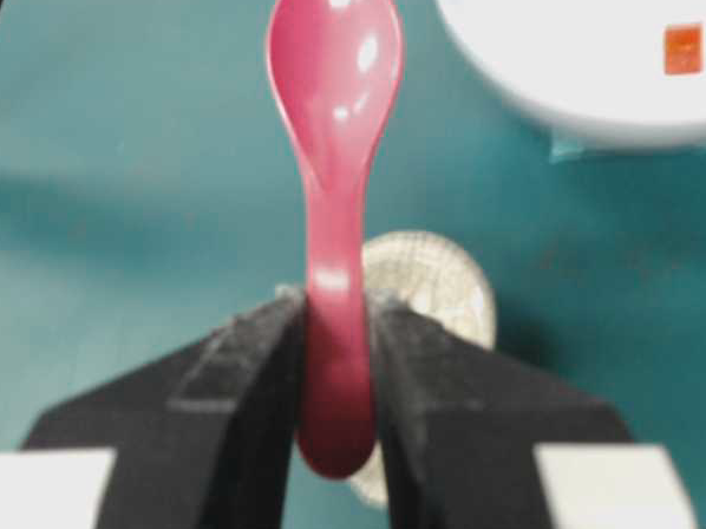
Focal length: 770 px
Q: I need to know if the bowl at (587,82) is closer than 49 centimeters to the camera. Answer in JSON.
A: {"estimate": true}
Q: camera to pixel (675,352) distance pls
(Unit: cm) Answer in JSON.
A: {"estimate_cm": 26.5}
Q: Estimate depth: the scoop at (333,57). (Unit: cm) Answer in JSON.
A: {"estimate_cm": 17.5}
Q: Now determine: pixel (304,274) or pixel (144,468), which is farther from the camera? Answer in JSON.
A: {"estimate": "pixel (304,274)"}
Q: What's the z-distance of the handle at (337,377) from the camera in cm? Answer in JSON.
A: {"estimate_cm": 15.6}
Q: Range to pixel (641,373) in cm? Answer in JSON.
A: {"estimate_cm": 26.3}
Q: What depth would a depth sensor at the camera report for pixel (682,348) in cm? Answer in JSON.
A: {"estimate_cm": 26.5}
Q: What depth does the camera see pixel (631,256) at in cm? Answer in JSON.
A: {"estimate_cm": 28.7}
